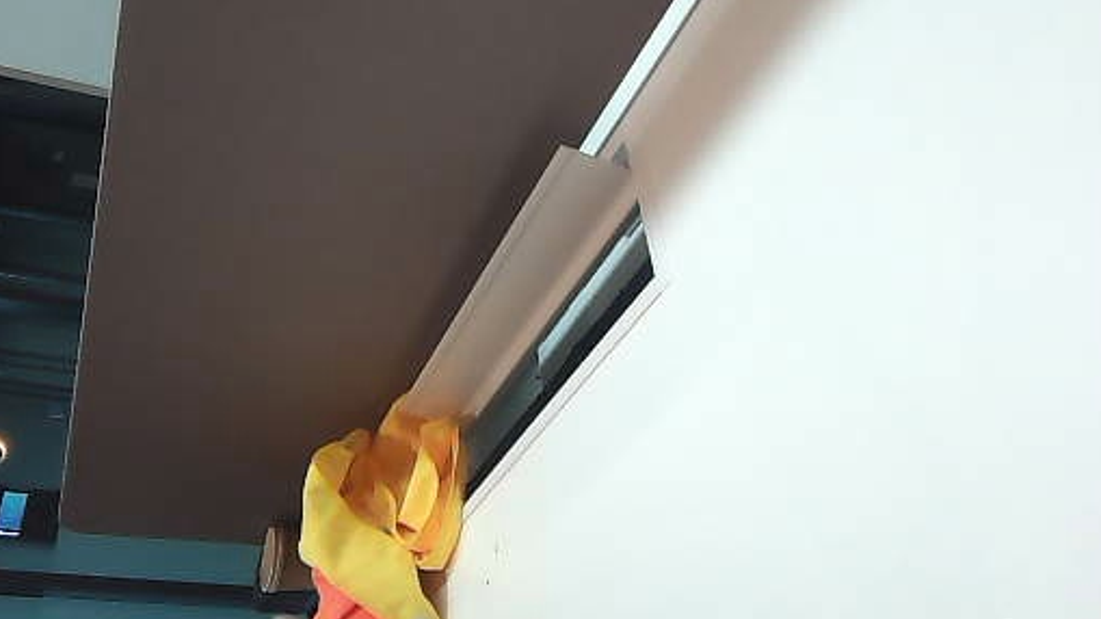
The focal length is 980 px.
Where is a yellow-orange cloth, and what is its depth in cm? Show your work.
Pixel: (381, 494)
Endpoints: (372, 613), (389, 410)
Span in pixels = sqrt((389 - 372)**2 + (613 - 410)**2) = 204 px
Physical span ~ 18.8 cm
Distance from the camera = focal length * physical span / span in pixels = 980 * 18.8 / 204 = 90.3 cm
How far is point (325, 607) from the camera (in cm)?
92.5
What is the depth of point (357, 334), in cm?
86.8
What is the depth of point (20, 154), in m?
5.21
